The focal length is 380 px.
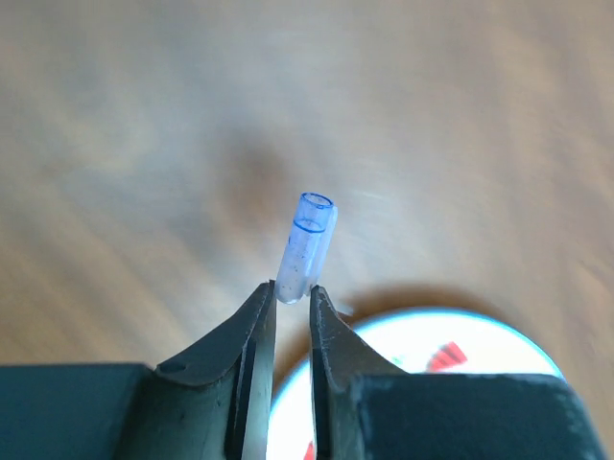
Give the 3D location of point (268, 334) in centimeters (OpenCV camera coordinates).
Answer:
(-1.3, 2.9, 10.7)

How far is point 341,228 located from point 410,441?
7.12 inches

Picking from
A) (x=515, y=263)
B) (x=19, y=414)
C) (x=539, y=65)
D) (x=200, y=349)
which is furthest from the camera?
(x=515, y=263)

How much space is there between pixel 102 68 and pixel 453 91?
0.17 meters

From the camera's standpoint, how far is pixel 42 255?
0.644 feet

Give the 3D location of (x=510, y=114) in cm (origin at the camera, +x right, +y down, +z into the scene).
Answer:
(10.8, -6.5, 20.3)

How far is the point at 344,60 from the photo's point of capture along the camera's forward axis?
0.19 meters

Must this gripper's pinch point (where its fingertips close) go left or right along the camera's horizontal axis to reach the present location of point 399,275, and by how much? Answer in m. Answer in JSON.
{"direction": "right", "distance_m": 0.059}

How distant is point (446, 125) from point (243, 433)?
0.604ft

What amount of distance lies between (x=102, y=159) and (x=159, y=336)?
103mm

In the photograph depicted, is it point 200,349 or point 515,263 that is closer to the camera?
point 200,349

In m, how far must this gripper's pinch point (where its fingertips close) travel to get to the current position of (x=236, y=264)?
0.07

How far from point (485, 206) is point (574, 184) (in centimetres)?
5.5

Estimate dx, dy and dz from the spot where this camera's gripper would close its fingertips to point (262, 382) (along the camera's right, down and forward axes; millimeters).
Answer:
(-4, 12, -57)

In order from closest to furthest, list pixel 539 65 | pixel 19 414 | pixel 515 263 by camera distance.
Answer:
pixel 19 414 < pixel 539 65 < pixel 515 263

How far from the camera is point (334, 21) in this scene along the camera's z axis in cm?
18.1

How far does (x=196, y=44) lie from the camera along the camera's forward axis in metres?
0.18

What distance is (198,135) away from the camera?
0.19 meters

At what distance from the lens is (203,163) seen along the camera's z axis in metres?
0.19

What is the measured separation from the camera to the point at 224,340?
8.9 cm

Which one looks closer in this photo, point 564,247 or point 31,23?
point 31,23

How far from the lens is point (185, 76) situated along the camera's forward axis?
0.592 ft

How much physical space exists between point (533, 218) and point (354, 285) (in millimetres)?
114

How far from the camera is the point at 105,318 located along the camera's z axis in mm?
209

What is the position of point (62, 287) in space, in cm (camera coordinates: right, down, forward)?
(-13.7, 3.0, 20.2)

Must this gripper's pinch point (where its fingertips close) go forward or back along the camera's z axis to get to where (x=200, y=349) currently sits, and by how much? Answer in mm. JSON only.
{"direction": "back", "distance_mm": 65}
